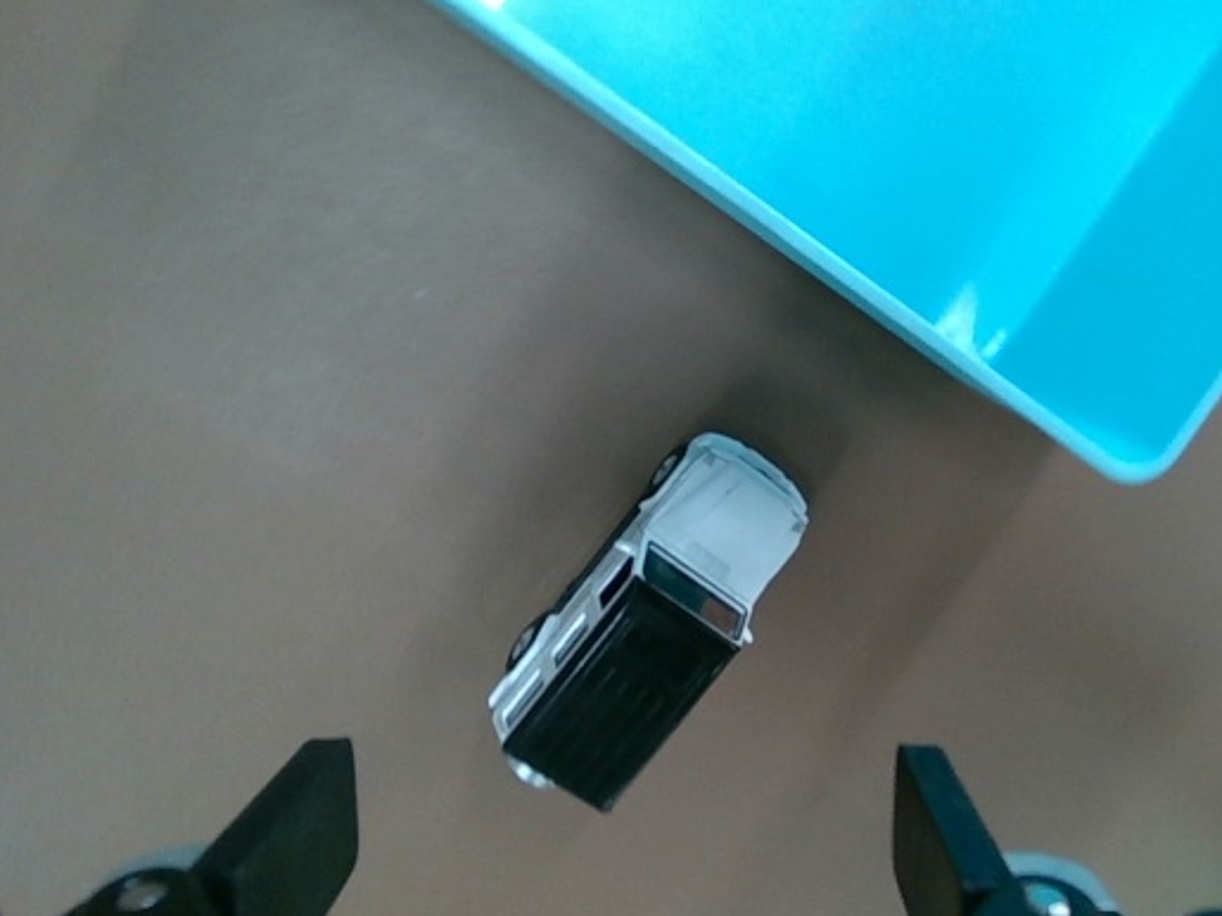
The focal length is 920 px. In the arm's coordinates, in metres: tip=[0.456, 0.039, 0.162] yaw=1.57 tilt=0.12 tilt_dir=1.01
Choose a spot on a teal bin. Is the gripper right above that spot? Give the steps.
Teal bin: at (1064, 112)
Spot straight below the gripper: (609, 523)
Offset right in the image: about 0.163 m
Offset up in the image: about 0.140 m
Image right, in the arm's axes = (cos(yaw), sin(yaw)) = (cos(1.57), sin(1.57)) = (0.001, 1.000)
Image up, in the arm's axes = (-sin(yaw), cos(yaw)) = (-1.000, 0.001)
Move = offset right * image right + offset up * image up = 0.163 * (0.001, 1.000) + 0.140 * (-1.000, 0.001) = (-0.140, 0.163) m
New position = tip + move = (0.456, 0.039) + (-0.140, 0.163) = (0.316, 0.202) m
Distance to move = sqrt((-0.140)^2 + 0.163^2) = 0.215 m
Lined up (within 0.02 m)? 0.215 >= 0.02, so no
